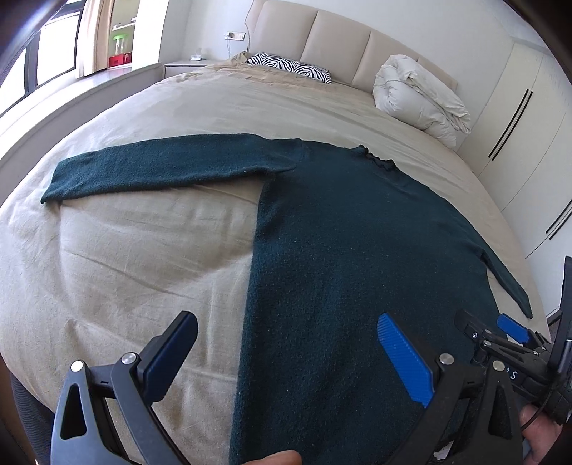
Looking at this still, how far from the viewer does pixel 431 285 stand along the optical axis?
266 mm

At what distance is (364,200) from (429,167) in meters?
0.522

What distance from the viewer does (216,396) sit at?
136mm

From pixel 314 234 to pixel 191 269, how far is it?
0.479 ft

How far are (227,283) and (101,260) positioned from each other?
0.463 feet

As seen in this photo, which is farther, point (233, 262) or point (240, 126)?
point (240, 126)

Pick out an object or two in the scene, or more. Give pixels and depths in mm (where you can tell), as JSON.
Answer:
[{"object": "bed", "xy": [125, 250], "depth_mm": 182}, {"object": "headboard", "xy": [340, 39]}]

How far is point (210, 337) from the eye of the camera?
164mm

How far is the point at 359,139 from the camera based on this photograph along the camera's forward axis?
545 mm

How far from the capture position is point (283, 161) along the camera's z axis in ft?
1.096

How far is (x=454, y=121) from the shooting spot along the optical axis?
0.978m

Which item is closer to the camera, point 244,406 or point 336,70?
point 244,406

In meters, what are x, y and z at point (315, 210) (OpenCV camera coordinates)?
(0.039, -0.047, 0.290)

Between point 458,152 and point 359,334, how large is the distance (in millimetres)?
2800

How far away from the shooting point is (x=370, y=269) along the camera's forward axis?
250 mm

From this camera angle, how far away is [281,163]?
32.7 centimetres

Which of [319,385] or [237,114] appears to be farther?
[237,114]

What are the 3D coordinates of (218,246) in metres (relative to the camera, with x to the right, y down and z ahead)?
(-0.069, 0.001, 0.219)
